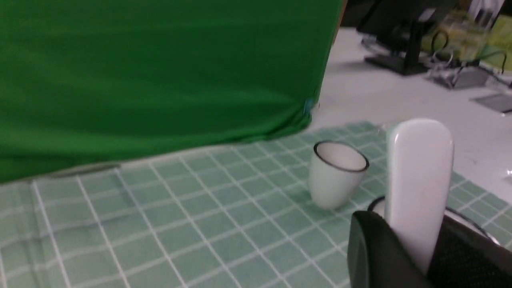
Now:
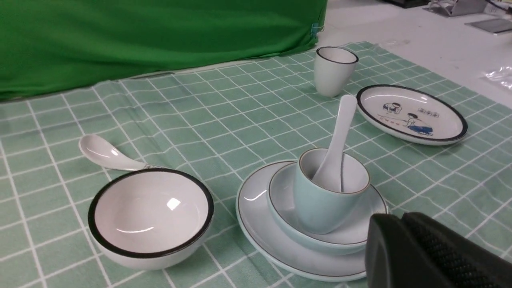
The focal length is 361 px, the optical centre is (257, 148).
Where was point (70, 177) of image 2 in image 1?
out of view
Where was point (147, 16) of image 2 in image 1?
[83, 94]
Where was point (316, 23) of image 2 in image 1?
[310, 99]
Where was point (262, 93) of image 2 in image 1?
[238, 202]
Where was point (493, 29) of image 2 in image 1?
[499, 107]
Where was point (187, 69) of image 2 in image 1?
[139, 160]
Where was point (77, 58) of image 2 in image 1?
out of view
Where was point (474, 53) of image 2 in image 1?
[488, 140]
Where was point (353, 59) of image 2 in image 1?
[362, 164]
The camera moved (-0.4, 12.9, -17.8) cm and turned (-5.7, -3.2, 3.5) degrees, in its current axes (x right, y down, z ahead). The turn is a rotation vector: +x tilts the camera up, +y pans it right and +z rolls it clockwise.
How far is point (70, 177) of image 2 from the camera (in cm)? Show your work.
Same point in image 1: out of view, so can't triangulate
Depth ≈ 43.7 cm
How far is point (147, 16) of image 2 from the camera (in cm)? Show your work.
Same point in image 1: (83, 94)
Lens distortion: small
Without the rotation = (83, 94) rotated by (5.7, 3.2, -3.5) degrees = (100, 69)
Parallax in y = 69 - 16 = 53 px
Pixels from centre = 69 - 148 = -79 px
Depth = (focal length × move down - pixels from centre × move ahead) / parallax = (361 × 12.9 - (-79) × (-17.8)) / 53 = (4656.9 - 1406.2) / 53 = 3250.7 / 53 = 61.3 cm
